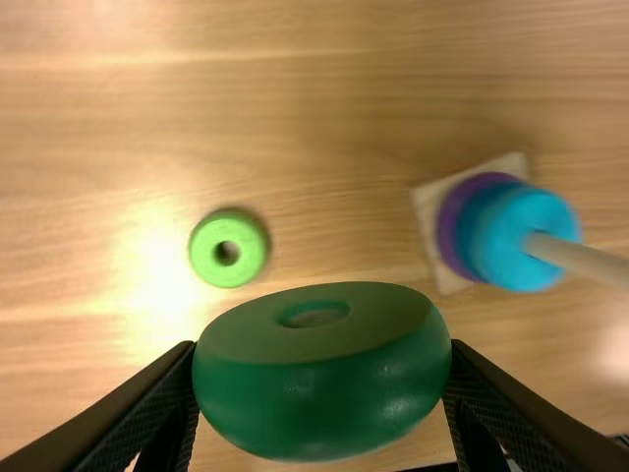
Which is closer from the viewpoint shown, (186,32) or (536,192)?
(536,192)

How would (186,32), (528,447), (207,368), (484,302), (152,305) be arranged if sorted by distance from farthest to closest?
(484,302) > (152,305) > (186,32) > (207,368) > (528,447)

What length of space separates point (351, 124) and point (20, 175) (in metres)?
0.22

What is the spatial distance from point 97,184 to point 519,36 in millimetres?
311

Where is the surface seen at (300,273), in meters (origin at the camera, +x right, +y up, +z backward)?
(-0.013, -0.029, -0.287)

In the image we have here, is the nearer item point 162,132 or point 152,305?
point 162,132

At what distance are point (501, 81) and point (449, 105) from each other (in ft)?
0.14

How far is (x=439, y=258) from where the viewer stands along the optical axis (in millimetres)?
274

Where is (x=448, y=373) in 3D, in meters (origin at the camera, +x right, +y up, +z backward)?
(0.025, -0.027, -0.073)

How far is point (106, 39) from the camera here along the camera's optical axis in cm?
23.8

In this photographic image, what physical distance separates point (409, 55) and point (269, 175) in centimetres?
12.8

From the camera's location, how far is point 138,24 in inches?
9.40

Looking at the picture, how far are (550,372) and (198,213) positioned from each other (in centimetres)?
32.7

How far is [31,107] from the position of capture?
0.24 meters

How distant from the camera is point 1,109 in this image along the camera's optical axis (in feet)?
0.78

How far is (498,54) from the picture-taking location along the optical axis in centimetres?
27.3

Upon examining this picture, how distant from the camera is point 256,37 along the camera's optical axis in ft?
0.82

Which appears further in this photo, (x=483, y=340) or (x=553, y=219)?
(x=483, y=340)

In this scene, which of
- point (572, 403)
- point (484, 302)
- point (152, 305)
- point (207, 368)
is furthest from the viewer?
point (572, 403)

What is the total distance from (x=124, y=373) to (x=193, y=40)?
0.24 m

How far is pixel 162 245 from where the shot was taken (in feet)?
0.88

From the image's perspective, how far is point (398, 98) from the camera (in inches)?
10.64

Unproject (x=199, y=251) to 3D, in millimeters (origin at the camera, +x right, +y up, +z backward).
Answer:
(-79, -11, -254)
